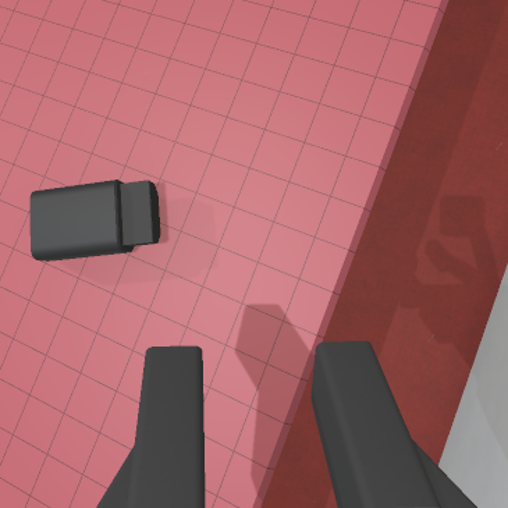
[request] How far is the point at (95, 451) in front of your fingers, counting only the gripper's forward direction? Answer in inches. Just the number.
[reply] 1.2
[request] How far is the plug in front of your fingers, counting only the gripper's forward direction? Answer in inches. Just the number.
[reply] 2.3
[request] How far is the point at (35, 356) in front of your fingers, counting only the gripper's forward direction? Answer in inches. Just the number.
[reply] 2.0
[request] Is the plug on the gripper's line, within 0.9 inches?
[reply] No
